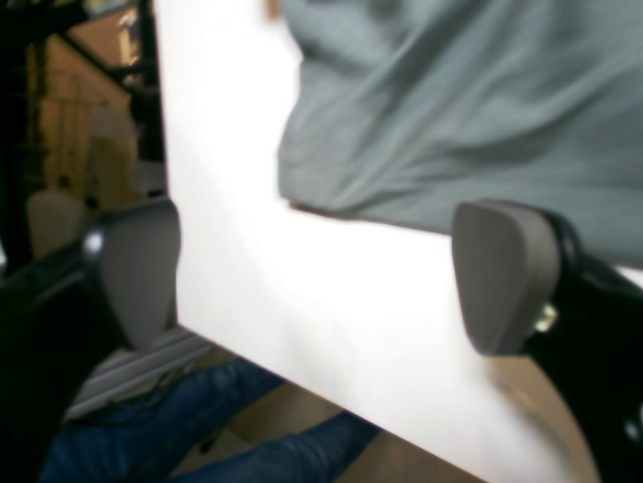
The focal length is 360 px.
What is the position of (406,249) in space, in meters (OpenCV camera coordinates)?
(0.046, 0.004, 0.195)

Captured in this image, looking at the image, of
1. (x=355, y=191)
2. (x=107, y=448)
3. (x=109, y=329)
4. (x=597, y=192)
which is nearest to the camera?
(x=109, y=329)

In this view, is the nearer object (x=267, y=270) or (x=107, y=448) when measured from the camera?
(x=267, y=270)

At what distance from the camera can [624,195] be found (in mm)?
135

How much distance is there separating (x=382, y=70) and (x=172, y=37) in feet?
0.791

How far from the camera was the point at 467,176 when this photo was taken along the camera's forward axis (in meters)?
0.172

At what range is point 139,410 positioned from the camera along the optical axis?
0.608 meters

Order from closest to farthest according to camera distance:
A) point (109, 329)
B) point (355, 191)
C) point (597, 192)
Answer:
1. point (109, 329)
2. point (597, 192)
3. point (355, 191)

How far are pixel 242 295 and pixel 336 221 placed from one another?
11.7cm

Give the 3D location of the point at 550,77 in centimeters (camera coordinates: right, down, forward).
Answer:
(9.3, -6.7, 14.8)

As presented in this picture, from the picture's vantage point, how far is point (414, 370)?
7.77 inches

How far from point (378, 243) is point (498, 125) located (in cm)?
8.3

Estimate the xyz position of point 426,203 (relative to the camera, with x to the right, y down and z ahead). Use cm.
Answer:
(5.4, -1.9, 18.6)

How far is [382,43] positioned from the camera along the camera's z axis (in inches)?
7.74

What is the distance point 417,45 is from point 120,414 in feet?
2.211

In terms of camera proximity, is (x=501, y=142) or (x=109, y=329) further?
(x=501, y=142)

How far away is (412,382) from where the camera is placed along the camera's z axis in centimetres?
19.9

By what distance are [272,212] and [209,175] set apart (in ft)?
0.282

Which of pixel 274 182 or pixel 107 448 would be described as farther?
pixel 107 448

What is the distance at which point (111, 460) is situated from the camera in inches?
21.66

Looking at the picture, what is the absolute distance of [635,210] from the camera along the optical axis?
13.4 centimetres

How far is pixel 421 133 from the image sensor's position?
0.607 feet

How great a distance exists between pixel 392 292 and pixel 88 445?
1.936 ft
